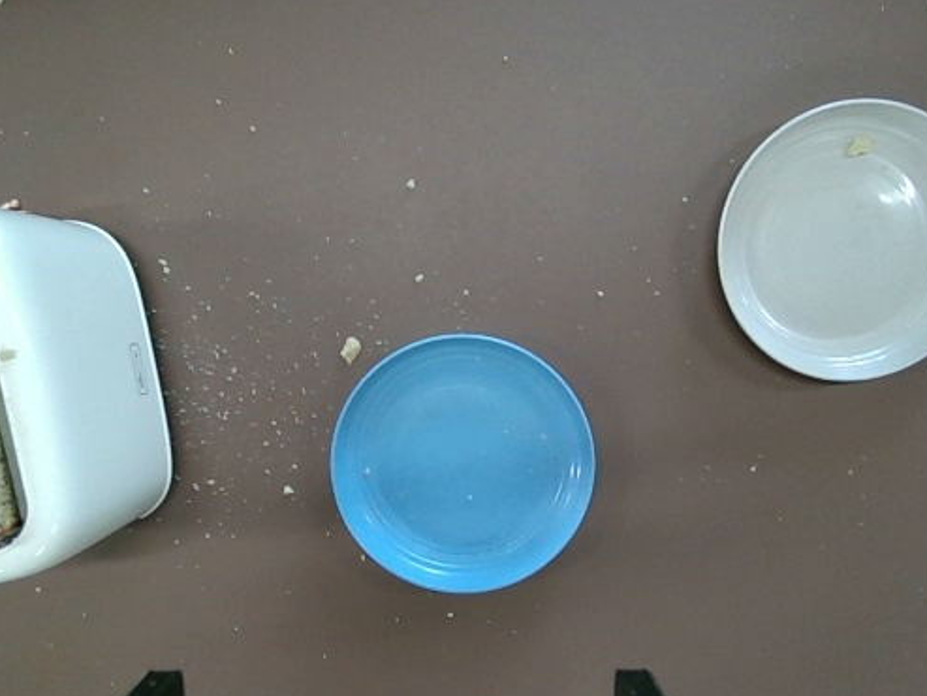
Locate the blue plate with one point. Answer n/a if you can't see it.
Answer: 463,461
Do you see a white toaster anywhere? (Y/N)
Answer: Y
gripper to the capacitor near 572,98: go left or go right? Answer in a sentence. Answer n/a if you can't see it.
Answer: n/a
